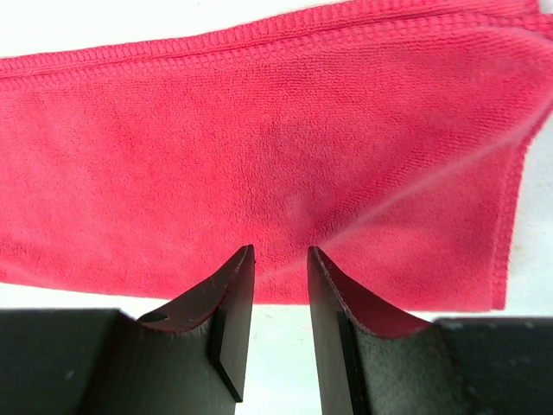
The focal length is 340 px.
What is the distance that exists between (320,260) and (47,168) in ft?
0.572

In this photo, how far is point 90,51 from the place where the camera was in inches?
6.24

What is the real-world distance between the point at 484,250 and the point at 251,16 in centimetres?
15.0

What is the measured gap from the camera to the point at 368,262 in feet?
0.602

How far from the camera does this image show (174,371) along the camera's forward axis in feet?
0.174

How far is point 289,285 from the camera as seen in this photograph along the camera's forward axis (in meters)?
0.202

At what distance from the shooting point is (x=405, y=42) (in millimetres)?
127

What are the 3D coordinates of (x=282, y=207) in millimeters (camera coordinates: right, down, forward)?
(-1, -3, 176)

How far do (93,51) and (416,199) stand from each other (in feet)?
0.549

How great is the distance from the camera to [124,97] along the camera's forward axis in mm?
164

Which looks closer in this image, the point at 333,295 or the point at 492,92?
the point at 333,295

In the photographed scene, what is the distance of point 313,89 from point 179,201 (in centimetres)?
9.5

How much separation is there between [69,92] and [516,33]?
0.644ft

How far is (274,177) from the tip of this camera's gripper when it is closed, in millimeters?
40

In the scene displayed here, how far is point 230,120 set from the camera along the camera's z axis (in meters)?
0.160

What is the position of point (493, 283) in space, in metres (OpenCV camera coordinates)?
(0.109, 0.036, 0.175)

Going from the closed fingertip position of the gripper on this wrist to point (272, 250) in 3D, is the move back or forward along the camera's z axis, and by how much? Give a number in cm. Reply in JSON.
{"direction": "forward", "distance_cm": 4.2}

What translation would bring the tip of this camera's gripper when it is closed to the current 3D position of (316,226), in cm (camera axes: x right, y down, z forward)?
(1.8, -1.1, 2.6)

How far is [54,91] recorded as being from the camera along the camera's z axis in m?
0.170

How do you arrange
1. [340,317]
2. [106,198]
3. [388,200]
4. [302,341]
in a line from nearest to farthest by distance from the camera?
[340,317], [388,200], [106,198], [302,341]

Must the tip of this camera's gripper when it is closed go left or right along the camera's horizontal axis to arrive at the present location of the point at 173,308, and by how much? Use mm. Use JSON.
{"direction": "left", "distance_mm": 24}

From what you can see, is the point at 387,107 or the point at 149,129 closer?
the point at 387,107

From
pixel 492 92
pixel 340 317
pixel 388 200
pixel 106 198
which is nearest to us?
pixel 340 317

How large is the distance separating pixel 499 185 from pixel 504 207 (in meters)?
0.011

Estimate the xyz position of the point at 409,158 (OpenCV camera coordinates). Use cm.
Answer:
(5.6, -2.4, 15.0)

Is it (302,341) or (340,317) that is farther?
(302,341)

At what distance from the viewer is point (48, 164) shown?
0.195 m
